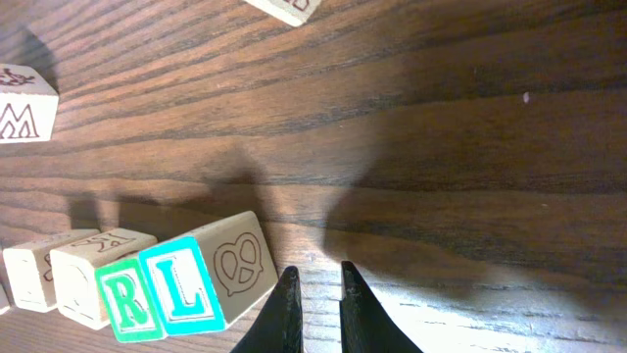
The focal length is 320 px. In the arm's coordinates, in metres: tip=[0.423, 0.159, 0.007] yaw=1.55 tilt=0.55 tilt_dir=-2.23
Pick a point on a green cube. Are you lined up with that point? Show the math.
Green cube: at (122, 287)
Where the gripper would land: (330, 271)
Offset right in the picture ~ -0.068 m
Offset up in the picture ~ -0.008 m
Picture right, in the arm's axes = (cos(yaw), sin(yaw)) = (cos(1.55), sin(1.55)) = (0.021, 1.000)
Picture up, in the arm's axes = (-sin(yaw), cos(yaw)) = (-1.000, 0.021)
Move = offset right * picture right + offset up * picture up = -0.068 * (0.021, 1.000) + (-0.008) * (-1.000, 0.021) = (0.007, -0.068) m
Goal = tip + move = (0.423, 0.159) + (0.007, -0.068) = (0.430, 0.091) m
Distance to move = sqrt(0.007**2 + (-0.068)**2) = 0.068 m
Lined up (within 0.02 m)? 0.068 >= 0.02, so no
